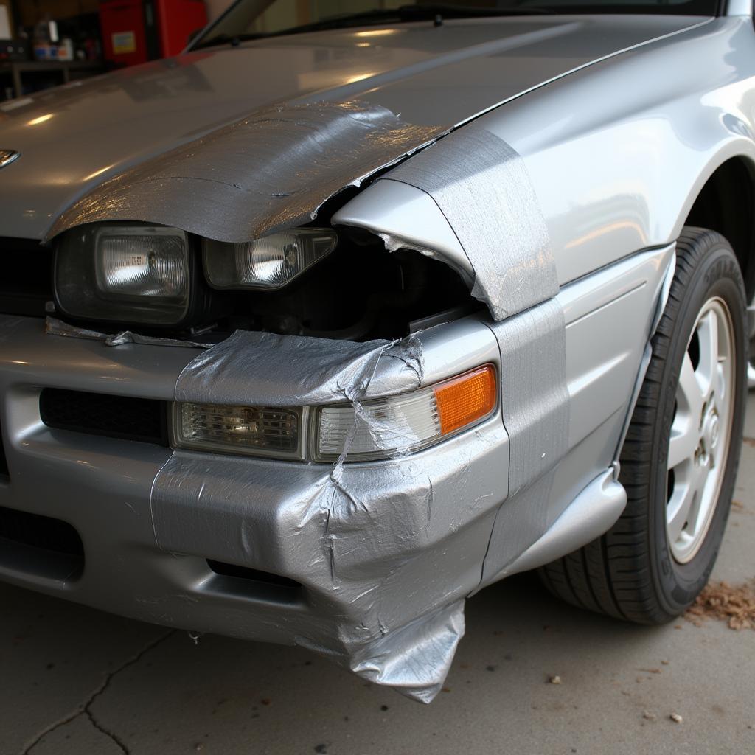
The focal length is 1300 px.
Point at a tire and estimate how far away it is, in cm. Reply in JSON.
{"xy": [655, 493], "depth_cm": 196.5}
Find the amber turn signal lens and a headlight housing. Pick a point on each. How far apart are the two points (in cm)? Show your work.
Amber turn signal lens: pixel (466, 399), depth ≈ 153.8 cm
Headlight housing: pixel (124, 273), depth ≈ 164.5 cm
Difference across the image ≈ 45.4 cm
Depth difference = 164.5 - 153.8 = 10.7 cm
Distance = sqrt(difference across the image^2 + depth difference^2) = sqrt(45.4^2 + 10.7^2) = 46.6 cm
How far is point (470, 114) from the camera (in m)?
1.722
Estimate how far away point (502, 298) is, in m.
1.561
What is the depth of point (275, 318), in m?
1.645
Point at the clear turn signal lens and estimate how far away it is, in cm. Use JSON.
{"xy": [406, 417], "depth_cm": 149.4}
